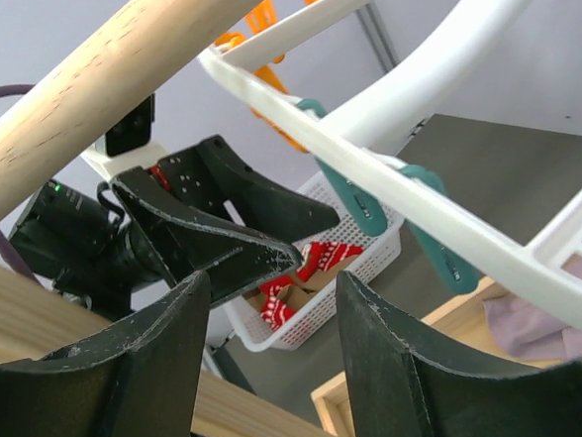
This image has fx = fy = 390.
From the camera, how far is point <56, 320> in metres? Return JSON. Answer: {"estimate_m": 0.215}
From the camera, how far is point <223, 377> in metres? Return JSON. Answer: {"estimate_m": 0.762}
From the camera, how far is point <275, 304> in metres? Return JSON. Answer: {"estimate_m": 0.701}
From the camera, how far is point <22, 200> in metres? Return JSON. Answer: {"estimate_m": 0.162}
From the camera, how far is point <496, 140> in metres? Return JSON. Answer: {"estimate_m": 0.753}
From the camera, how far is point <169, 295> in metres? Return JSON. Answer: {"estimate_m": 0.110}
